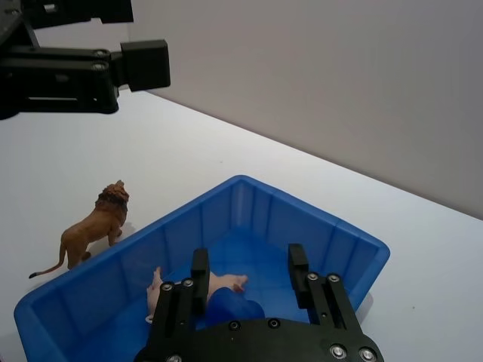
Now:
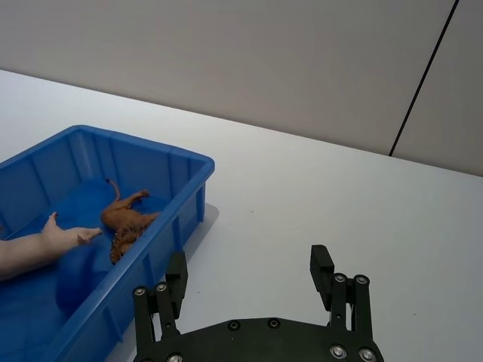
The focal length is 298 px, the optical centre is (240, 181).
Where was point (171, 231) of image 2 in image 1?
hidden
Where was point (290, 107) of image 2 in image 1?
[461, 181]
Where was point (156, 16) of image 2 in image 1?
[321, 68]
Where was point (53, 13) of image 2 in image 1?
[222, 58]
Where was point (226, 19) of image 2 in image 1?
[401, 78]
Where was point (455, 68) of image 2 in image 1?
out of view
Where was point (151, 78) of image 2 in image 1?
[299, 125]
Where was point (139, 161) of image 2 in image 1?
[296, 225]
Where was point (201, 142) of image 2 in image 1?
[347, 203]
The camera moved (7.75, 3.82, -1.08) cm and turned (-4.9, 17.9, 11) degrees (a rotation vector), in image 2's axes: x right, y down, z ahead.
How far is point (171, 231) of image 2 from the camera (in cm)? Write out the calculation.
Same point in image 1: hidden, so can't triangulate
Depth ~ 25.8 cm
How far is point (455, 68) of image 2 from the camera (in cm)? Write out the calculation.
Same point in image 1: out of view, so can't triangulate
Depth ~ 39.3 cm
